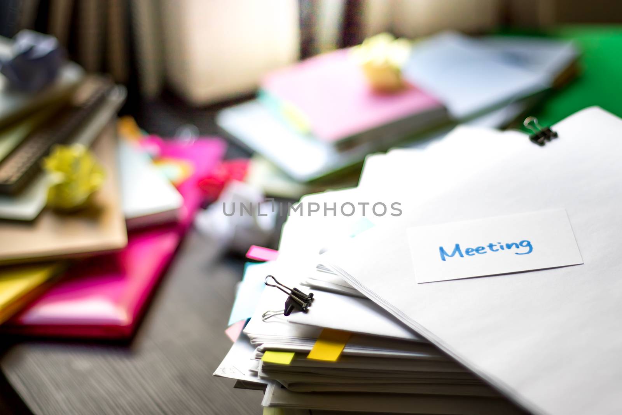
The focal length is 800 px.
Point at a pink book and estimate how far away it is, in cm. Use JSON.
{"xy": [348, 100], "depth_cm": 75.2}
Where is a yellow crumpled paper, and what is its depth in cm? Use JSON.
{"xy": [72, 177], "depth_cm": 62.2}
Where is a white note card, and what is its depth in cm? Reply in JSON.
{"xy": [493, 246], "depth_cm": 47.1}
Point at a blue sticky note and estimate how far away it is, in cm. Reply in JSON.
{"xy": [248, 291], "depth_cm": 52.0}
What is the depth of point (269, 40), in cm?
89.2
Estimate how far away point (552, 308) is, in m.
0.443
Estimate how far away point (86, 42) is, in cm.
83.0
